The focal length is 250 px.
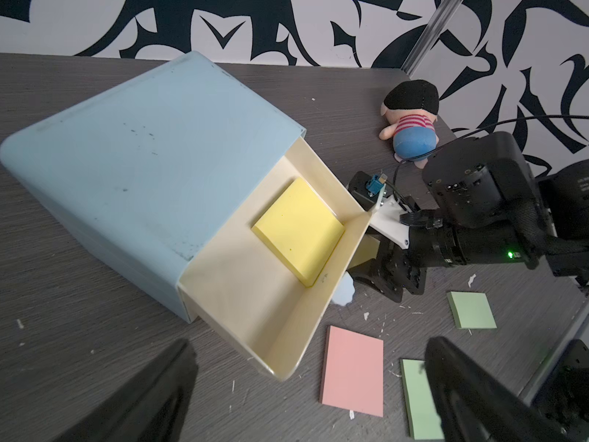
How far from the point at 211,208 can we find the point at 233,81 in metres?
0.13

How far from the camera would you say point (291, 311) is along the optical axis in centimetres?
21.9

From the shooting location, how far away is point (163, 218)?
0.514 ft

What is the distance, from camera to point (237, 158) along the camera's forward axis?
194mm

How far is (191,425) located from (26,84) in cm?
46.9

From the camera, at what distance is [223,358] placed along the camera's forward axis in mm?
277

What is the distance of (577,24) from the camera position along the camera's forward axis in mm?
480

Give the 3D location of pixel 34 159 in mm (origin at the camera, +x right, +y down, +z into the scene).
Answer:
(-152, -34, 151)

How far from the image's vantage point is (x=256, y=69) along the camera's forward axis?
0.54 metres

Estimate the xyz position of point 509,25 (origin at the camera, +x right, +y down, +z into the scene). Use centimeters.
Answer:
(53.8, -45.7, 57.5)

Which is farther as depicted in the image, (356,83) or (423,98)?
(356,83)

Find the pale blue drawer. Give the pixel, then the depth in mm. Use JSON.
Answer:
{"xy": [137, 153], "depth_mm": 170}

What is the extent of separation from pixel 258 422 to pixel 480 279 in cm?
42.9

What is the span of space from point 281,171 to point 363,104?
0.45 metres

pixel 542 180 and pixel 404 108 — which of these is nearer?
pixel 542 180

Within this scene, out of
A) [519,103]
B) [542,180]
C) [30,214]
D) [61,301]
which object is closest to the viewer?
[542,180]

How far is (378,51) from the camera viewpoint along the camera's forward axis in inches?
27.83

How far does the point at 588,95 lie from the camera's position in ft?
1.62
